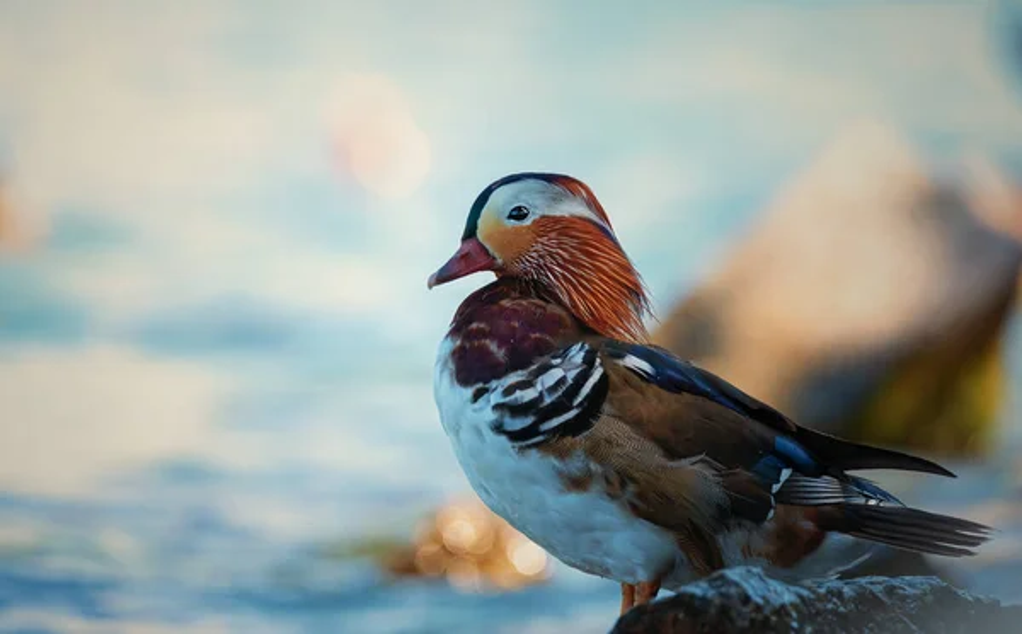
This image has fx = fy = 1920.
[request] For the mandarin duck, is its width over 10 cm? Write 1 for yes and 0 for no.
[reply] 1
[request] depth of the mandarin duck
In centimeters, please.
[reply] 122 cm
